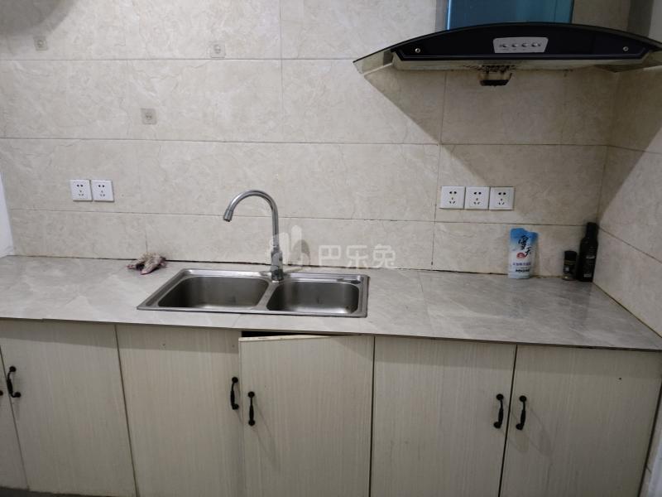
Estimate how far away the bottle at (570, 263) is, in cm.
184.8
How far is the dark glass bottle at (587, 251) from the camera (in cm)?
181.9
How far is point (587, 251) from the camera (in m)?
1.79
